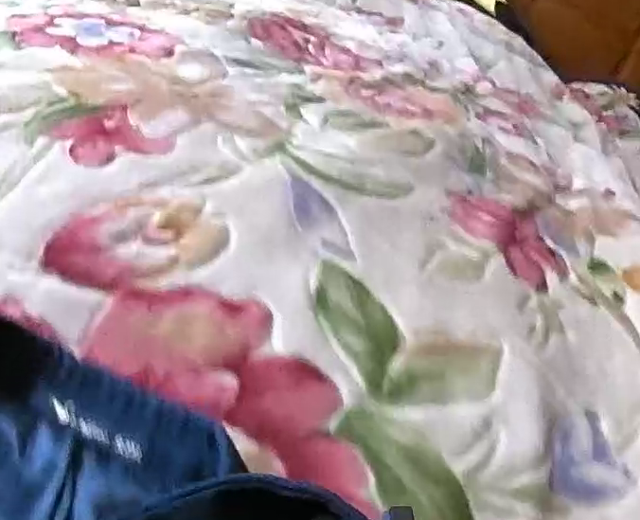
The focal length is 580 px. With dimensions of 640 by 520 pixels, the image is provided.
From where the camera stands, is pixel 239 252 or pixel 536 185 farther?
pixel 536 185

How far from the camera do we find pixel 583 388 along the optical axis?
411 millimetres

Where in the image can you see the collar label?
[92,428]

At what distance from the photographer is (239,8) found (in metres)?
0.841

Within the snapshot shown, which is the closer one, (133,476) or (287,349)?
(133,476)

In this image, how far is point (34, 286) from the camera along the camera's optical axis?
299mm

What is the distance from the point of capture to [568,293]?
1.669ft

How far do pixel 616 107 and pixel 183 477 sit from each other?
1.369 m

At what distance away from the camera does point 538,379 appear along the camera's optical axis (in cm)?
39.6

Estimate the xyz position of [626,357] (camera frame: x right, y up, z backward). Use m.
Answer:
(0.263, -0.076, -0.452)

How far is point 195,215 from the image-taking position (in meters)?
0.398

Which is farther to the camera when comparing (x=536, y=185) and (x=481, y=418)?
(x=536, y=185)

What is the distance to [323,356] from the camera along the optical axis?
340 millimetres

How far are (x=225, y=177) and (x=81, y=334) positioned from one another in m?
0.196

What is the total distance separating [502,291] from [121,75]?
403 millimetres

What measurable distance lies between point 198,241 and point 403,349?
5.93 inches

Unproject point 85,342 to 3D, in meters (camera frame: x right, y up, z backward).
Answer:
(-0.121, -0.038, -0.285)

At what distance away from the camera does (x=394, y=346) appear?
14.55 inches
